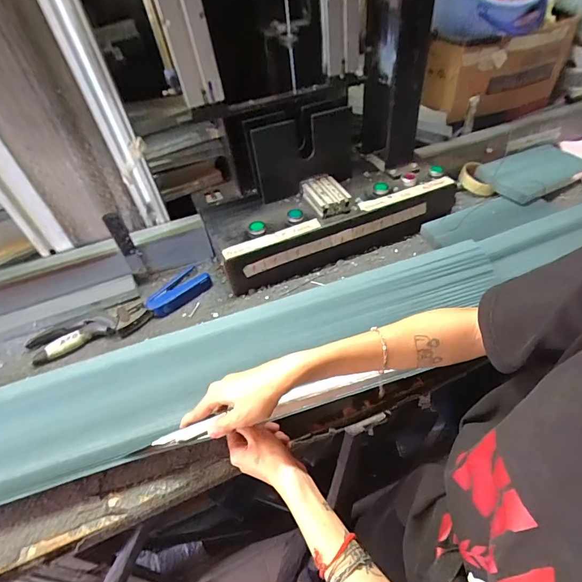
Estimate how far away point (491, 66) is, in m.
0.787
